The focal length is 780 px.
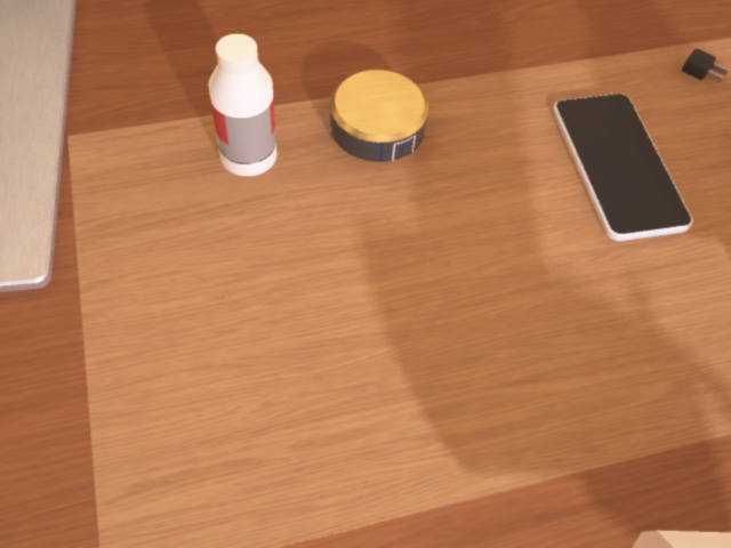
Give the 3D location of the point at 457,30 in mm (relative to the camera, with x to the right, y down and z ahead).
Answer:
(92, -243, 780)

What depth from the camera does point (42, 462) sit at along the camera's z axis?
20.67 inches

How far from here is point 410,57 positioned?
0.755m

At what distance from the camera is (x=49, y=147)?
656mm

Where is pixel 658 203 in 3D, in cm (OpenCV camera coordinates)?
(24.8, -6.0, 66.2)

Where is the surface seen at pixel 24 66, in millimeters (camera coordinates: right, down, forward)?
(-308, -187, 705)

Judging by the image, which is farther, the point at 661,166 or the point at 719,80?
the point at 719,80

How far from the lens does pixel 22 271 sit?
0.590 metres

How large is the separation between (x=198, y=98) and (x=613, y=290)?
400 mm

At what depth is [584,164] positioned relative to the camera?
68.1 centimetres

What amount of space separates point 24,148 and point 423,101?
339mm

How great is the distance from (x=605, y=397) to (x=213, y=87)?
37.6 cm

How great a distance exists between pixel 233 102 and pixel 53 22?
0.265 metres

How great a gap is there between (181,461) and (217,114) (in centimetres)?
26.6

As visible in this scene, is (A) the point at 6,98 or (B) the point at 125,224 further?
(A) the point at 6,98

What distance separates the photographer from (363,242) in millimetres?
635

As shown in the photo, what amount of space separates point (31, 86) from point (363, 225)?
1.064 ft

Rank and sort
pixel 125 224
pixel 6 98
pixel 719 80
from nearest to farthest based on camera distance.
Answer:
1. pixel 125 224
2. pixel 6 98
3. pixel 719 80

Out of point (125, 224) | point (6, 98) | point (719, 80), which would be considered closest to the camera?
point (125, 224)

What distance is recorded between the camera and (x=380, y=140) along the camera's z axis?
0.653 m

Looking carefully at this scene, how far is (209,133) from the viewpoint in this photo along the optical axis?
689mm

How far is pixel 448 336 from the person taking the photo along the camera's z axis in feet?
1.944
